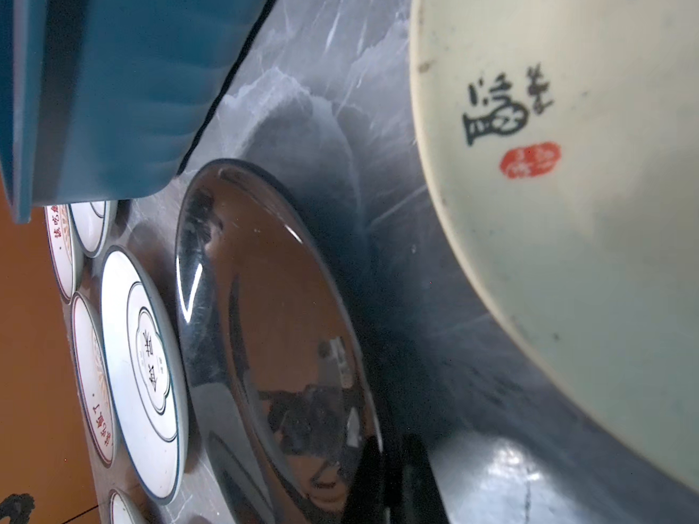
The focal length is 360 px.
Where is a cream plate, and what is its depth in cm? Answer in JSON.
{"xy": [143, 357], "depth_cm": 30.1}
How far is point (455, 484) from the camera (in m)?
0.109
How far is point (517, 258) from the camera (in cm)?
7.8
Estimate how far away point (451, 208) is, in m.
0.082
